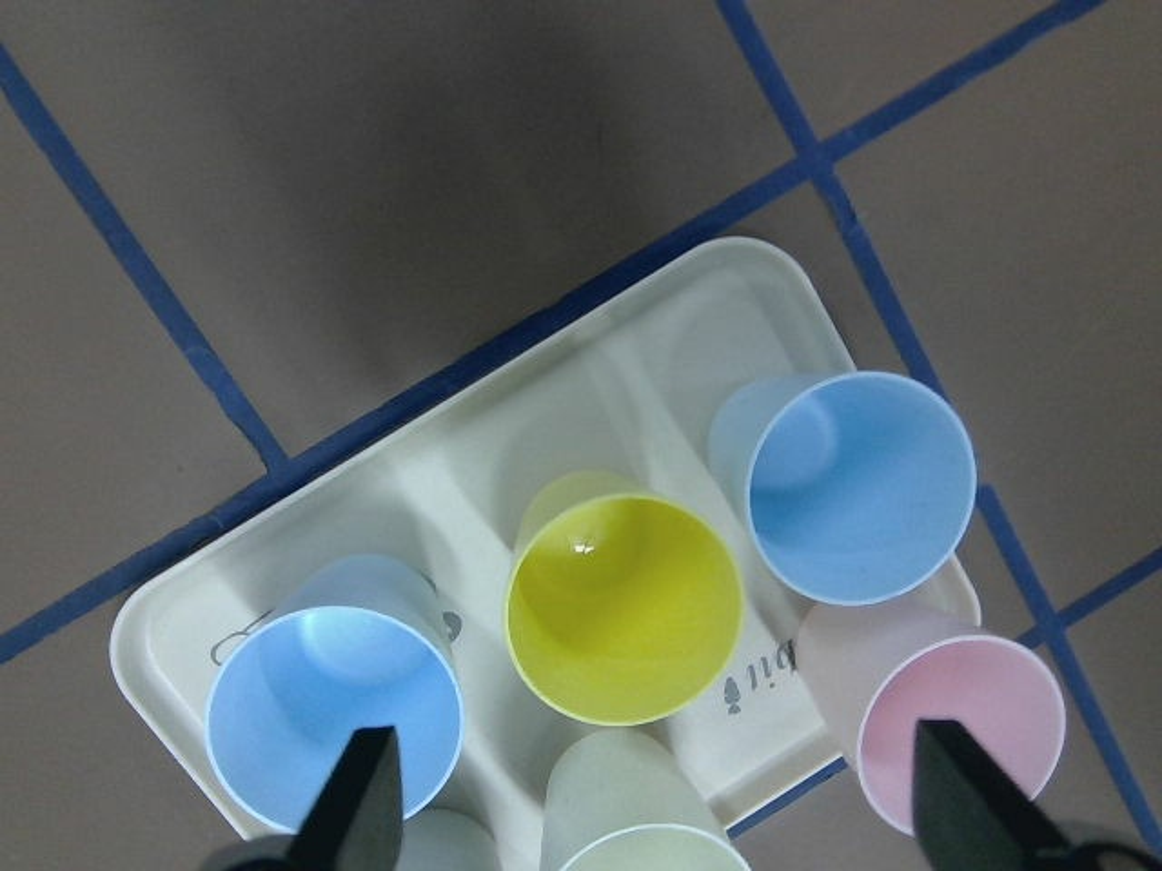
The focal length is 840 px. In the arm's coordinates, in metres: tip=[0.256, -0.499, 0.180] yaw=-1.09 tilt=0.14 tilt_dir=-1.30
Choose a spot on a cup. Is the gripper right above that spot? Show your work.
Cup: pixel (353, 654)
Spot straight below the gripper: (560, 522)
Gap right in the picture ≈ -0.083 m
Gap up in the picture ≈ -0.048 m
Picture right, in the arm's axes = (cos(yaw), sin(yaw)) = (cos(-1.09), sin(-1.09)) = (0.462, -0.887)
Picture up, in the arm's axes = (-sin(yaw), cos(yaw)) = (0.887, 0.462)
Move = gap right * picture right + gap up * picture up = -0.083 * (0.462, -0.887) + (-0.048) * (0.887, 0.462) = (-0.081, 0.051) m
Goal = tip + move = (0.256, -0.499) + (-0.081, 0.051) = (0.175, -0.448) m
Distance to move = sqrt((-0.081)^2 + 0.051^2) = 0.096 m
Lined up (within 0.02 m)? 0.096 >= 0.02, so no
